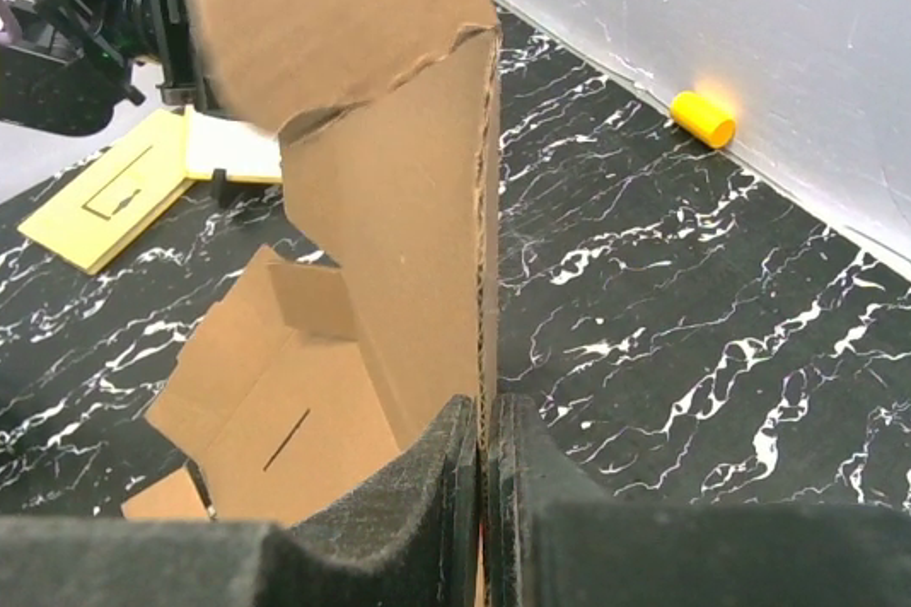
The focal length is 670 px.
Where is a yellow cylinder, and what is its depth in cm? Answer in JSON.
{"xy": [700, 116], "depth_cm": 60.5}
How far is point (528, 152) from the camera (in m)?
0.661
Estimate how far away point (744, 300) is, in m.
0.512
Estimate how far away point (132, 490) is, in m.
0.528
